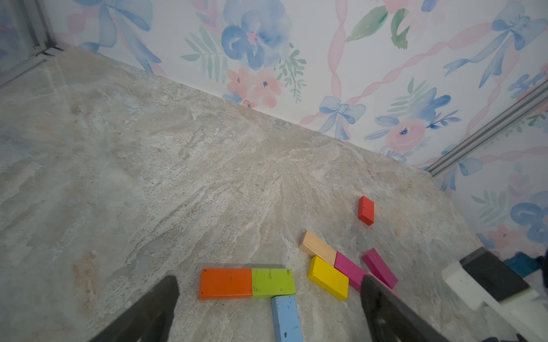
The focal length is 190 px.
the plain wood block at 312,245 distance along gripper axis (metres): 0.16
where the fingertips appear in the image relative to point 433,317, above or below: above
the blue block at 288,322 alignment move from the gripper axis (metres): 0.02 right; 0.16 down
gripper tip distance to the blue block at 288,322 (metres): 0.17
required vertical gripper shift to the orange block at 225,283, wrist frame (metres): 0.12 down
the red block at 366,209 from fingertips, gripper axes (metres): 0.21 right; 0.16 down; 0.27 forward
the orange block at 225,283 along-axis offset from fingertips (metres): 0.08
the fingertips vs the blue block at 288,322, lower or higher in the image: higher
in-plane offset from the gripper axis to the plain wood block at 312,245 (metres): 0.07 right; 0.14 down
